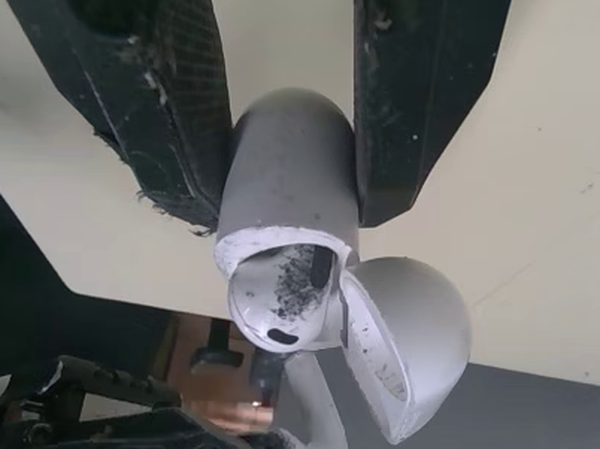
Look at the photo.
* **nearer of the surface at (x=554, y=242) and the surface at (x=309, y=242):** the surface at (x=309, y=242)
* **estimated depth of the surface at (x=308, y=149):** 8.2 cm
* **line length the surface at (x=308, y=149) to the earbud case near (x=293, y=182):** 0.6 cm
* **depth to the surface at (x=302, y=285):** 7.7 cm
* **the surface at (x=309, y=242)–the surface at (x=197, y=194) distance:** 1.6 cm
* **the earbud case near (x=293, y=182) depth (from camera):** 7.8 cm
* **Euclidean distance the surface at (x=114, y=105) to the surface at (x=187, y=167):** 1.1 cm
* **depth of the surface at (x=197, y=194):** 7.9 cm
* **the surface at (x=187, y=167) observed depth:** 7.4 cm
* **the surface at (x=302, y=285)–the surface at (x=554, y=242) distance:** 34.2 cm
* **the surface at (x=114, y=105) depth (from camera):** 6.7 cm
